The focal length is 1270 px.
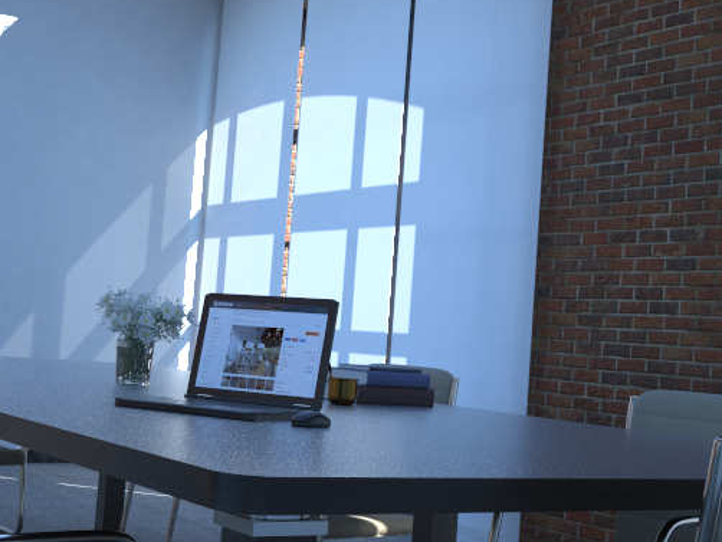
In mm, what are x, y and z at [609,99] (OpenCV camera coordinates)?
(1196, -826, 6135)

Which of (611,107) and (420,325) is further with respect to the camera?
(420,325)

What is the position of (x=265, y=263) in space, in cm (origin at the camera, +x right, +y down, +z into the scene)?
(-65, -5, 869)

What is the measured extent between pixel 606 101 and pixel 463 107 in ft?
3.40

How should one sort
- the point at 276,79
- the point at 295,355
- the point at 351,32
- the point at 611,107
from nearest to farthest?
the point at 295,355, the point at 611,107, the point at 351,32, the point at 276,79

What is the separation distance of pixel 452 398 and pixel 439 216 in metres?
2.65

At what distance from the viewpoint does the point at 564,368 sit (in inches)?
245

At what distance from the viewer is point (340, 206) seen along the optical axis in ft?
26.1

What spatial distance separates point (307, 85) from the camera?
8.43 meters

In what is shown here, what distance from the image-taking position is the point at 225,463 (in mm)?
1797

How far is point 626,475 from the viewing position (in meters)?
2.08

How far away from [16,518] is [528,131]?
3228 mm

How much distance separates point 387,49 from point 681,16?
2.29 metres

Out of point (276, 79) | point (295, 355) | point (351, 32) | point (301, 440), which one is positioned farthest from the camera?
point (276, 79)

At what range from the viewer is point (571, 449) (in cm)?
259

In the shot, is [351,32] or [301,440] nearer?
[301,440]

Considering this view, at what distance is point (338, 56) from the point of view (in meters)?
8.13

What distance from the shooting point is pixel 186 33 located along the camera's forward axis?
9.55 meters

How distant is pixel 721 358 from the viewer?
5.42m

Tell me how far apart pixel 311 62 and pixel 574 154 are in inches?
105

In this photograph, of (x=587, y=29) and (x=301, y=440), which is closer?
(x=301, y=440)

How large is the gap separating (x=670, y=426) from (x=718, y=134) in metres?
2.30

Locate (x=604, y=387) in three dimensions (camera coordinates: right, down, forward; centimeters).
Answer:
(114, 54, 598)
